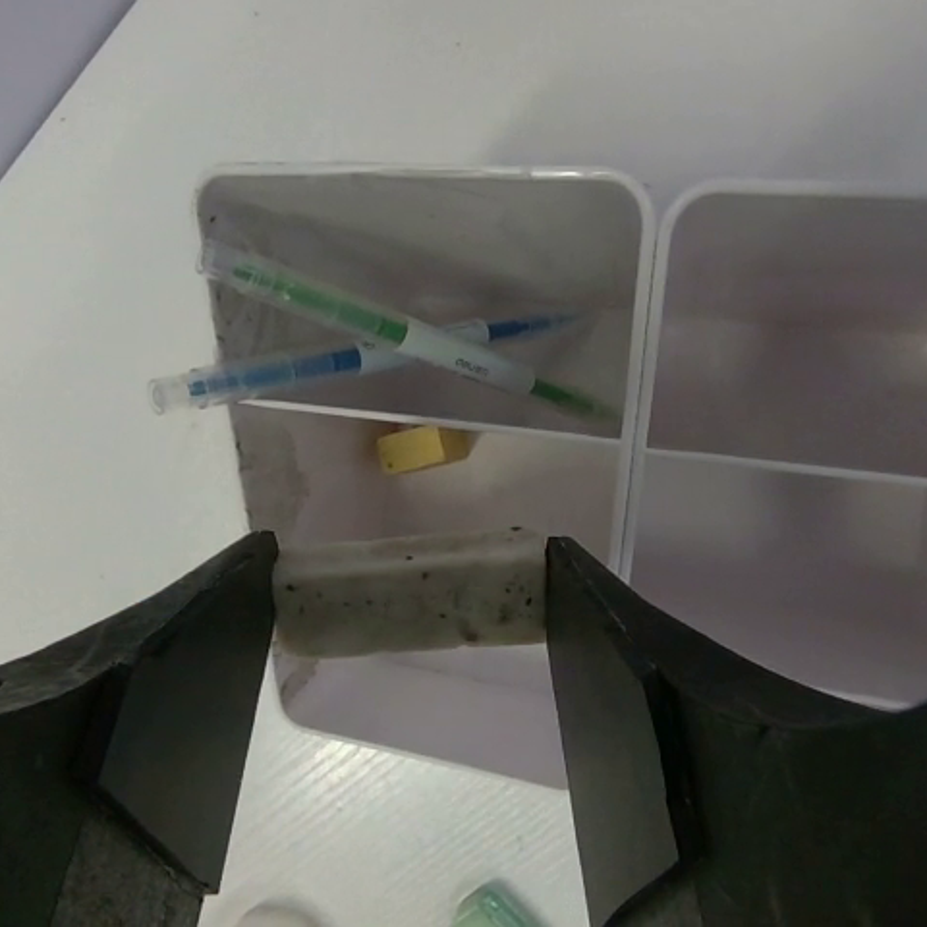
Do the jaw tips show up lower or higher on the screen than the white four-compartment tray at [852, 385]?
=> Lower.
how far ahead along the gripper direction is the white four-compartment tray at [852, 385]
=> Approx. 95mm.
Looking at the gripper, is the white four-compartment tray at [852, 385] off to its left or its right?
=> Right.
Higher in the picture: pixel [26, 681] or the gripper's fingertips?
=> The gripper's fingertips.
